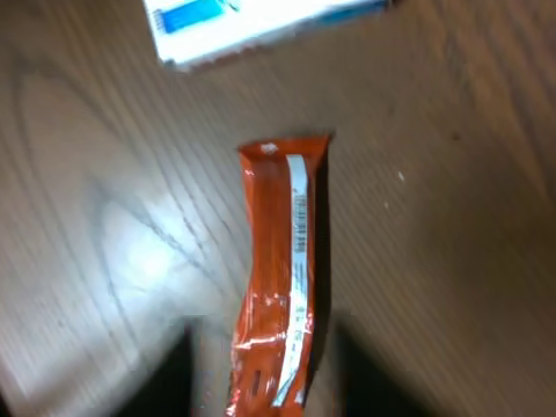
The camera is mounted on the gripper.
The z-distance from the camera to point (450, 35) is 20.8 centimeters.
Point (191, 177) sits 23.9 centimeters from the camera.
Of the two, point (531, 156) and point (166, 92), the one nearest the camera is point (531, 156).
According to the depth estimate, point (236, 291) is 23.8 centimeters from the camera.
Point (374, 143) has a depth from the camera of 21.8 centimeters.
